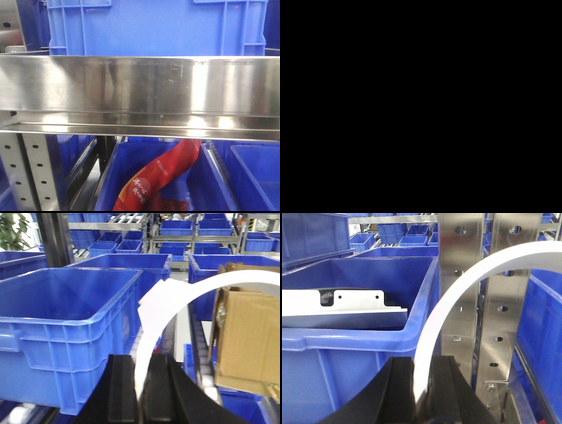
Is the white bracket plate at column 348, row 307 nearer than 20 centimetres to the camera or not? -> no
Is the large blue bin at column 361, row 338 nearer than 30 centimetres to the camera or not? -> yes
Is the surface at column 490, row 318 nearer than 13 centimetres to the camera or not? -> no
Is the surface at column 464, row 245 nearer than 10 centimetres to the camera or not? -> no
